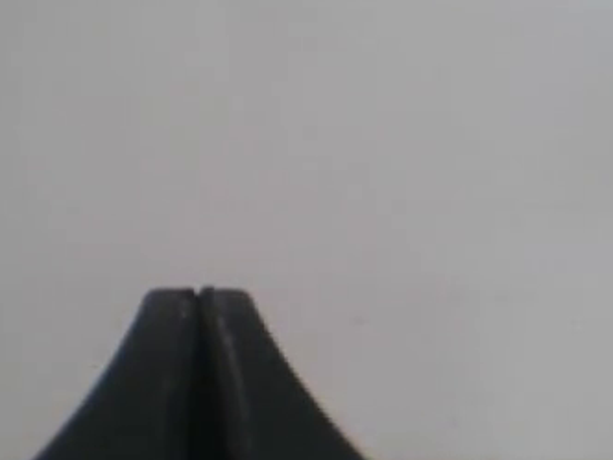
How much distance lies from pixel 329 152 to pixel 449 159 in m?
0.090

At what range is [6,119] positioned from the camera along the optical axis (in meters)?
0.630

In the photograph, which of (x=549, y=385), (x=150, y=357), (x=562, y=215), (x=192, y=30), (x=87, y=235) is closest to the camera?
(x=150, y=357)

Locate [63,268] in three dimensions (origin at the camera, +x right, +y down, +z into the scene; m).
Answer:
(-0.182, 0.030, 0.677)

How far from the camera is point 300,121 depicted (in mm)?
663

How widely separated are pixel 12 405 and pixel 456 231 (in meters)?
0.368

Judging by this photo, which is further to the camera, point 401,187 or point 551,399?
point 551,399

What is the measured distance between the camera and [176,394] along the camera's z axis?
0.091 m

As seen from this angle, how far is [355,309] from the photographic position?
72.5cm

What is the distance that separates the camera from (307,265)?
2.315 feet

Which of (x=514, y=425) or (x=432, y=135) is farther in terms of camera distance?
(x=514, y=425)

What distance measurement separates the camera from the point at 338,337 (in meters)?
0.732

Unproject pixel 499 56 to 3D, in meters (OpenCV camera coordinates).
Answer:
(0.138, -0.126, 0.668)

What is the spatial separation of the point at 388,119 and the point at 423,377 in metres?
0.214

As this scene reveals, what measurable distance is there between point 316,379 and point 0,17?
1.210 ft

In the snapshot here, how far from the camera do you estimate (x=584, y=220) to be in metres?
0.725

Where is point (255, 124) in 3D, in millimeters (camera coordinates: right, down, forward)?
(-36, -76, 659)

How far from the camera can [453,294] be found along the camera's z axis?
0.732 meters

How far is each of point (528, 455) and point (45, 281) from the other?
41.3cm

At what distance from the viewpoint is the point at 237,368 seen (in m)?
0.096

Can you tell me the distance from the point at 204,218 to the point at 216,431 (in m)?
0.593

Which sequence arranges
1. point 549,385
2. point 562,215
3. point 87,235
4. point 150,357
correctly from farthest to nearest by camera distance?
point 549,385, point 562,215, point 87,235, point 150,357

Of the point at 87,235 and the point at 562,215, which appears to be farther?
the point at 562,215
